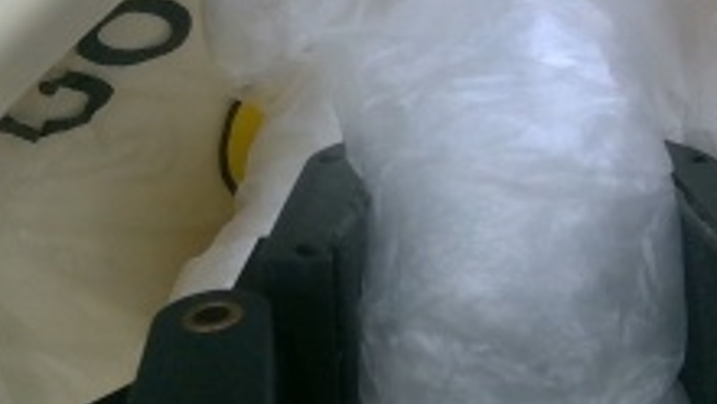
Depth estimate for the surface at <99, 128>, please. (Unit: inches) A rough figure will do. approximately 5 inches
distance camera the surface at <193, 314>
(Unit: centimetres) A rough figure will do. approximately 7 centimetres
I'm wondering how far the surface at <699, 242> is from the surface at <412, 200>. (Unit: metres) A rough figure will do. approximately 0.03 metres
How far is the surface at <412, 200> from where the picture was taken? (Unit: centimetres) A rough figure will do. approximately 8 centimetres
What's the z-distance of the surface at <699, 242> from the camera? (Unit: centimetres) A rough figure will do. approximately 8 centimetres
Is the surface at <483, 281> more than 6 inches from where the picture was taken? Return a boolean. false
